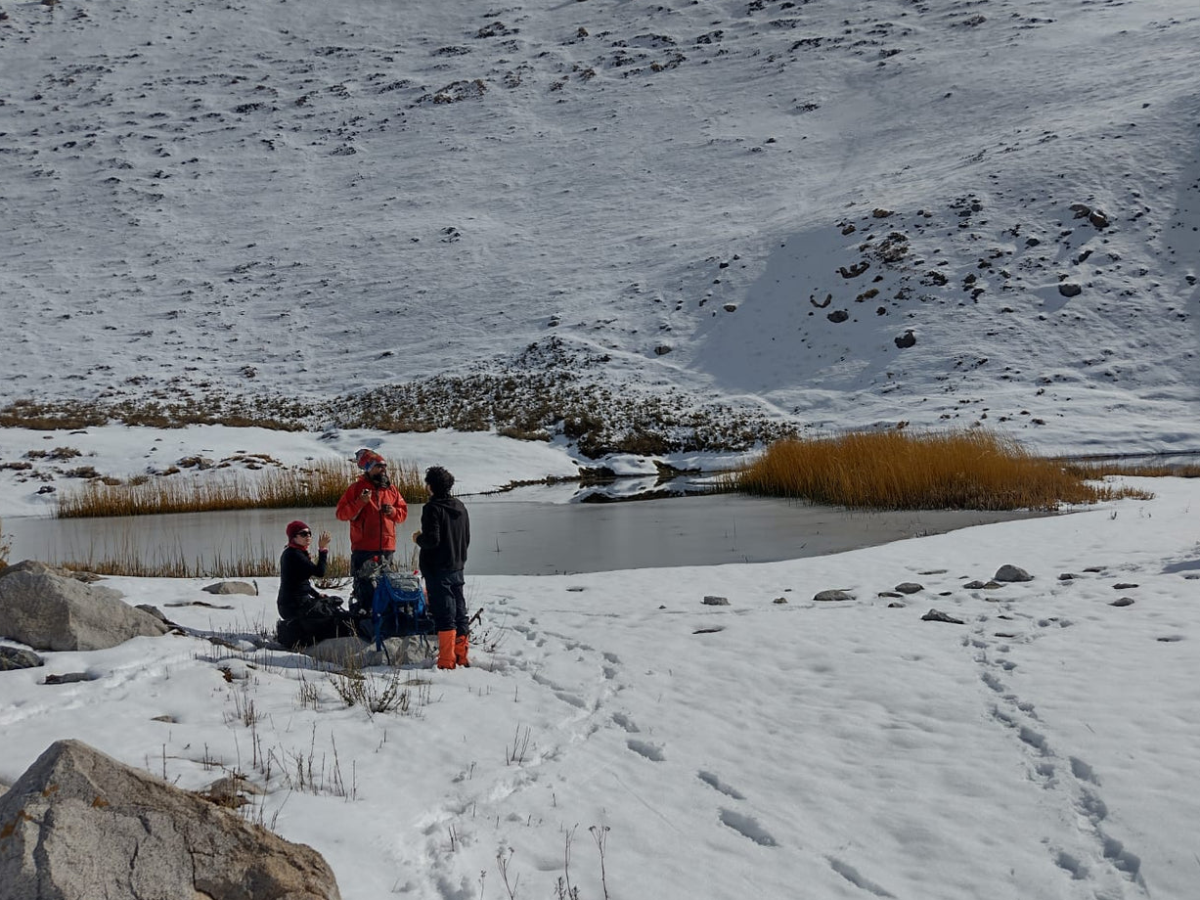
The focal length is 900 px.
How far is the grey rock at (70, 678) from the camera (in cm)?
635.9
